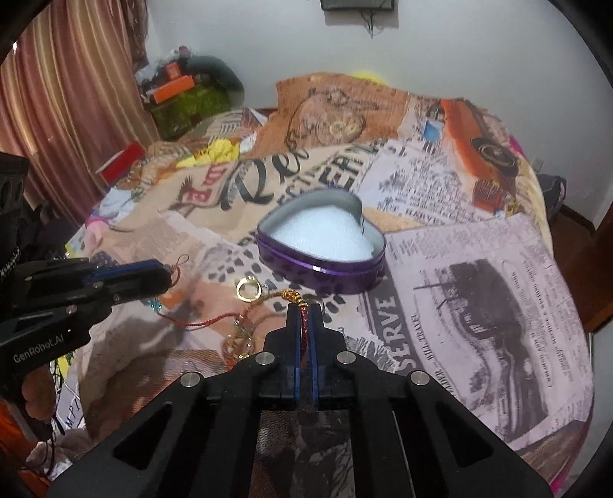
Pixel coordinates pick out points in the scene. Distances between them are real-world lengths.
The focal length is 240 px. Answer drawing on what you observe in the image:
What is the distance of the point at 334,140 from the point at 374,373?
55.9cm

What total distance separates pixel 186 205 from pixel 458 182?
0.379 m

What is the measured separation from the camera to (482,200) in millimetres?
236

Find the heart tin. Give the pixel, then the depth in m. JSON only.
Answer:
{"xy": [326, 268], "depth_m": 0.167}

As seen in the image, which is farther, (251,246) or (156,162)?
(156,162)

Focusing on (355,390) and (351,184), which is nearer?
(355,390)

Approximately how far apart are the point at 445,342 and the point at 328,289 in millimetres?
98

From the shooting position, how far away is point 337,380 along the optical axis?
2.83 inches

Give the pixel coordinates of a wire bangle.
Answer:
(303, 326)

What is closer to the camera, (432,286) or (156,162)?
(432,286)

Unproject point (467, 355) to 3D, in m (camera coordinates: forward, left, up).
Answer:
(0.116, -0.112, -0.068)

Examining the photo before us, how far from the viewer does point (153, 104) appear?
1.190 meters

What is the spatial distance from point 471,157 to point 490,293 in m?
0.466

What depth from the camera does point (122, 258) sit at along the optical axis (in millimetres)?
243

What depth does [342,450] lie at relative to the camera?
0.084 metres

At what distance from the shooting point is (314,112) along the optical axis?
54.5 cm

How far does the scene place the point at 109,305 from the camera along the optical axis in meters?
0.097

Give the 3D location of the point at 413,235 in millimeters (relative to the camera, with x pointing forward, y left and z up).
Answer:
(215, -115, 17)

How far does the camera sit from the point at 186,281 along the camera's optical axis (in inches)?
7.94

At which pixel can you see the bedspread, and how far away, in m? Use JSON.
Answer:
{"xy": [479, 268], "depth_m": 0.174}
